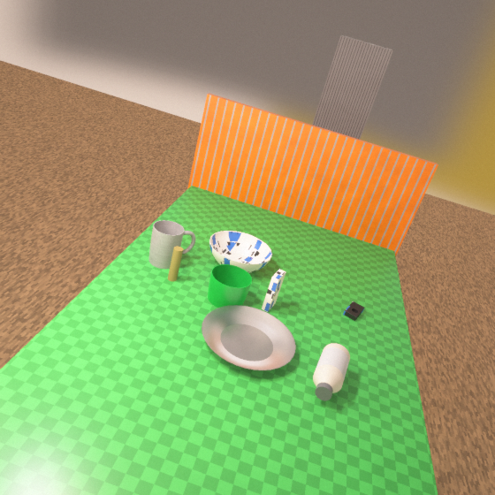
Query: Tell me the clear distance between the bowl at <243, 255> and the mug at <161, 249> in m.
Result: 0.04
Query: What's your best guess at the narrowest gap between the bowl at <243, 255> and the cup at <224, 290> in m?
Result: 0.04
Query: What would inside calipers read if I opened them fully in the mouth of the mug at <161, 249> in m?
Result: 0.07
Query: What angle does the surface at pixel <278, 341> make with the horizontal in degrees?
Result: 24
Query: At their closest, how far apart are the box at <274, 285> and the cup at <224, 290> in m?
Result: 0.04
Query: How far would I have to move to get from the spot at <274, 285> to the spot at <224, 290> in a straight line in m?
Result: 0.11
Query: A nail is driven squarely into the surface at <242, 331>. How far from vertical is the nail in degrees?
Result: 0
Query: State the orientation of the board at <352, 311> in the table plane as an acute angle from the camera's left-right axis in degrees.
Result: 58
